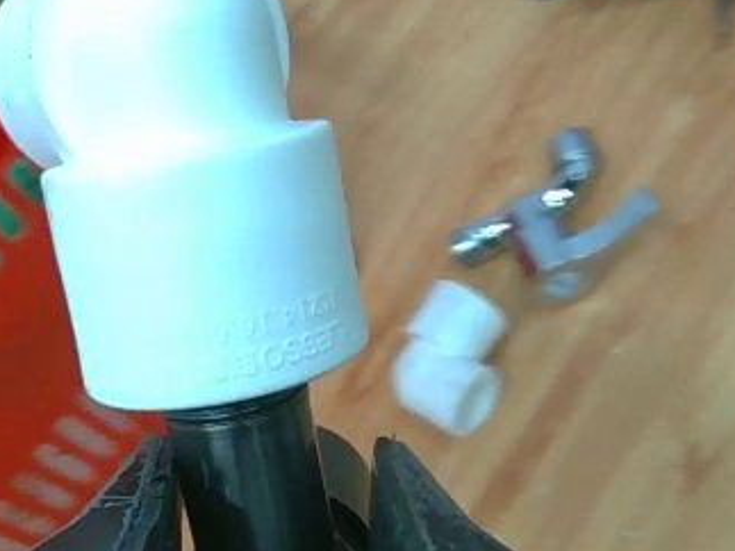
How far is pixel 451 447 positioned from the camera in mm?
441

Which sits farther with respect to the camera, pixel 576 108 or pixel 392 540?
pixel 576 108

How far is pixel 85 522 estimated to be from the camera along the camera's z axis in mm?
103

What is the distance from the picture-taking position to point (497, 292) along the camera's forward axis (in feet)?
1.551

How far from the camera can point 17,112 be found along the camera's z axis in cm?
11.8

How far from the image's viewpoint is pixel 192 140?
0.354 ft

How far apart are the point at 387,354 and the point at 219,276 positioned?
0.377 metres

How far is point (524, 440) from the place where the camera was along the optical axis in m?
0.429

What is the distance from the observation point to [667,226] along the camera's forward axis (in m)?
0.455

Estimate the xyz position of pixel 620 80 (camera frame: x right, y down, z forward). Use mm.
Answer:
(124, -96, 508)

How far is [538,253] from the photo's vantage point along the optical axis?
447mm

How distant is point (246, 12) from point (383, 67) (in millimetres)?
480

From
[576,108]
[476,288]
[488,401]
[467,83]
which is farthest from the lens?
[467,83]

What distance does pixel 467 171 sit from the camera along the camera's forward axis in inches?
20.40

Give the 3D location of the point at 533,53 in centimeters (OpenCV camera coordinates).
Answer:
(8.7, -11.7, 54.2)

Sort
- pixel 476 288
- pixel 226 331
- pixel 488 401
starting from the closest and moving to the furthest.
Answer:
1. pixel 226 331
2. pixel 488 401
3. pixel 476 288

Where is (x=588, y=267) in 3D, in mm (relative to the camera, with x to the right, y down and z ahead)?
(99, -3, 457)

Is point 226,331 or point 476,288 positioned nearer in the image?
point 226,331

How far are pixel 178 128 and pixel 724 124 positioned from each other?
40.9 centimetres

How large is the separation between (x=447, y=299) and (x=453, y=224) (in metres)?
0.076

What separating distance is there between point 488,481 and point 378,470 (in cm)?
30.7

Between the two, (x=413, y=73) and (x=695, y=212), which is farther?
(x=413, y=73)

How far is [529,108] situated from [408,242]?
3.69 inches
